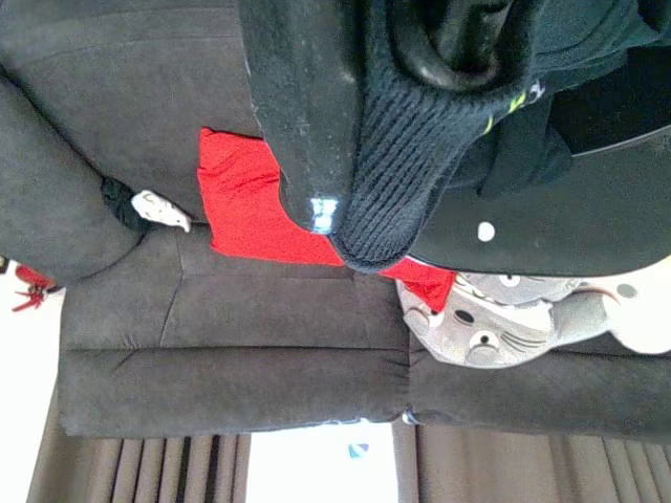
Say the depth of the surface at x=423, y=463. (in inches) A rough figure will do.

45 in

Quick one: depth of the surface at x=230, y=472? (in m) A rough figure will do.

1.18 m

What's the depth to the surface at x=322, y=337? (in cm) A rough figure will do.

101 cm

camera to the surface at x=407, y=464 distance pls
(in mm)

1145 mm

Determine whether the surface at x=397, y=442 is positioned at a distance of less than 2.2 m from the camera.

Yes

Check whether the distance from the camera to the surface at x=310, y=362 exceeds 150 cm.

No

